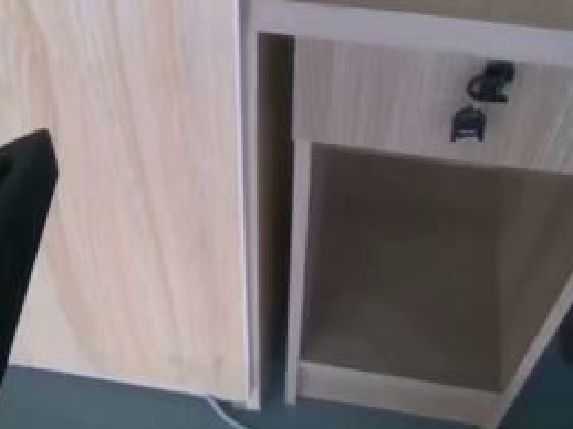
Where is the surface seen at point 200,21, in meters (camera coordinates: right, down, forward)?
(-0.061, -0.135, 0.500)

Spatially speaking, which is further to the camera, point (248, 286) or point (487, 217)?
point (487, 217)

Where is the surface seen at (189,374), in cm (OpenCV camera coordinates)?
(-12.2, 19.9, 91.3)

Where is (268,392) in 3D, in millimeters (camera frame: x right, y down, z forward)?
(-26, 251, 1041)

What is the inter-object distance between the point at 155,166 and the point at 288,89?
0.13m

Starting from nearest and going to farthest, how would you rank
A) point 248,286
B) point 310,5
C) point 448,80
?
point 310,5
point 448,80
point 248,286

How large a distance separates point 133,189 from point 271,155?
0.413ft

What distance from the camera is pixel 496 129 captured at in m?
0.56

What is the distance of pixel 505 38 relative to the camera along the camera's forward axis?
480mm

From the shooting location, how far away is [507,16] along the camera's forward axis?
47.9cm

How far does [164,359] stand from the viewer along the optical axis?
88.8 centimetres

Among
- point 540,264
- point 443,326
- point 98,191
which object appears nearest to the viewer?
point 98,191

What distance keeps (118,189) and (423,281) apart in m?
0.52

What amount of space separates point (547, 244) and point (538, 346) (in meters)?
0.11

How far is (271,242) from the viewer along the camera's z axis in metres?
0.76

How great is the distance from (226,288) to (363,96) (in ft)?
0.95

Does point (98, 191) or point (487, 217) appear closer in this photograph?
point (98, 191)

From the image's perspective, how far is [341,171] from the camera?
1.12 meters

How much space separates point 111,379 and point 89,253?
281 millimetres

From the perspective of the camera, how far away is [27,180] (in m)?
0.12

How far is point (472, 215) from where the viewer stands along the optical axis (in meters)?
1.08

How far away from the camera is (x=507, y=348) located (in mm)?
925

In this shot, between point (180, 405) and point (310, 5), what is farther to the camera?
point (180, 405)
